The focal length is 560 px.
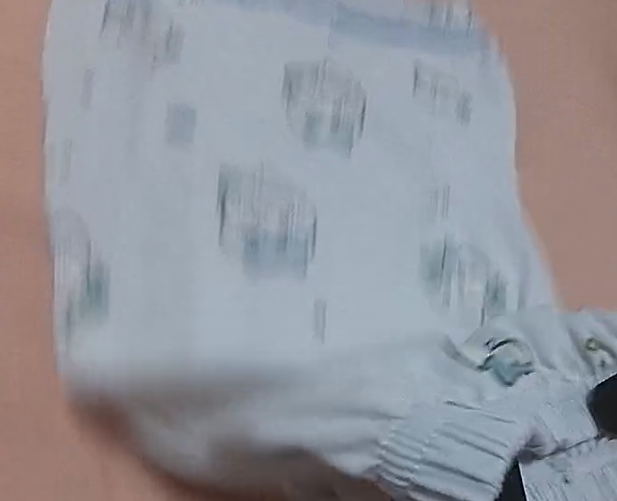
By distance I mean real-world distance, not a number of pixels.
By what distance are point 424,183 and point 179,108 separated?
11.2 cm

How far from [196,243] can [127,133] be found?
5.5cm

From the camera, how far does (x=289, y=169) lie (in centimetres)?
22.1

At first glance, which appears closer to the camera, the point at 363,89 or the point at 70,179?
the point at 70,179

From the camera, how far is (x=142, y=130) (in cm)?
20.5

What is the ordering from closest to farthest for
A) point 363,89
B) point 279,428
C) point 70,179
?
1. point 279,428
2. point 70,179
3. point 363,89

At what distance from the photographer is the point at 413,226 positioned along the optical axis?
23.0 centimetres

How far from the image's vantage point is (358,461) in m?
0.120

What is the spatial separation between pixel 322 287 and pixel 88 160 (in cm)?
9.9

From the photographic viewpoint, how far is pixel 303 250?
20.1cm

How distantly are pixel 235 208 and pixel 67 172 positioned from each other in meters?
0.065

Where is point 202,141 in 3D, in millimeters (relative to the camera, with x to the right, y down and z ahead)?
(-42, -41, 212)

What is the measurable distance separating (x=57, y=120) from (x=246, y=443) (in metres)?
0.143

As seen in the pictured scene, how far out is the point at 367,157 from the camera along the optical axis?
9.51 inches

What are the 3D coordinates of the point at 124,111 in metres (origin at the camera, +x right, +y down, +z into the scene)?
(-0.073, -0.054, 0.207)

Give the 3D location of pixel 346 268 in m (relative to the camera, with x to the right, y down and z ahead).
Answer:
(0.014, 0.007, 0.203)

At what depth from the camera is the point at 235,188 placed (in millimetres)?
206

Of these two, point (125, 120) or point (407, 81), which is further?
point (407, 81)

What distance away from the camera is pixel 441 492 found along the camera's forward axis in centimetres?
9.4

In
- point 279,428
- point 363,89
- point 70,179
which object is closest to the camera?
point 279,428

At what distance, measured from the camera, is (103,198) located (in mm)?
187

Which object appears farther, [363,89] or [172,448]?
[363,89]
